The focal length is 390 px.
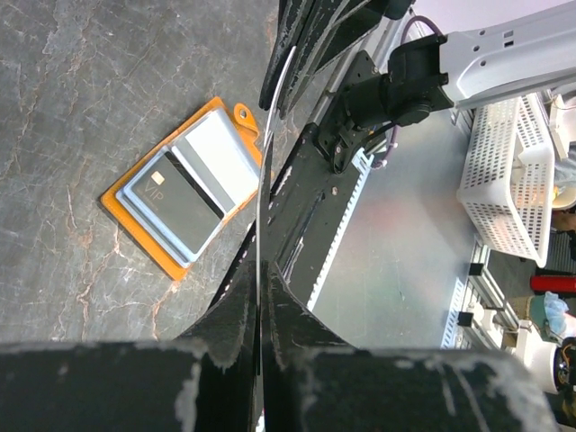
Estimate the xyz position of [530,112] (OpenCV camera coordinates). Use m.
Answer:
(0.569, -0.243, 0.945)

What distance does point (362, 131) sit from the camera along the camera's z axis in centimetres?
56.5

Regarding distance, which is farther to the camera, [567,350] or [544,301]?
[544,301]

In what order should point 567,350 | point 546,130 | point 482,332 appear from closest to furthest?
point 482,332 → point 567,350 → point 546,130

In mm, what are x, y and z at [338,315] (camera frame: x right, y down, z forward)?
(66, 132, 520)

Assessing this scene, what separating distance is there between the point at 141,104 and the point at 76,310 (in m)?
0.186

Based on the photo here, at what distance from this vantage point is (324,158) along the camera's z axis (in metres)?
0.521

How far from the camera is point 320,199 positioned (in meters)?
0.507

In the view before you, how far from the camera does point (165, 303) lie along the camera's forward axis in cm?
35.0

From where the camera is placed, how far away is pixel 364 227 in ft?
1.884

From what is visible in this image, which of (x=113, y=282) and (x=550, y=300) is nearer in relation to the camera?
(x=113, y=282)

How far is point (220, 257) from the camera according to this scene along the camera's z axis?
39.7 centimetres

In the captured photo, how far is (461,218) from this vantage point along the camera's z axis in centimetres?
80.9

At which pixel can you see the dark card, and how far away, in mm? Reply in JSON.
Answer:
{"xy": [178, 205], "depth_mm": 353}

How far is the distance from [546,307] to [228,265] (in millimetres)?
2880

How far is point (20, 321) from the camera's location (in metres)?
0.269

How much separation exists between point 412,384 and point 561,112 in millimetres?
1557

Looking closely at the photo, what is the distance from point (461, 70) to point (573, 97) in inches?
43.65
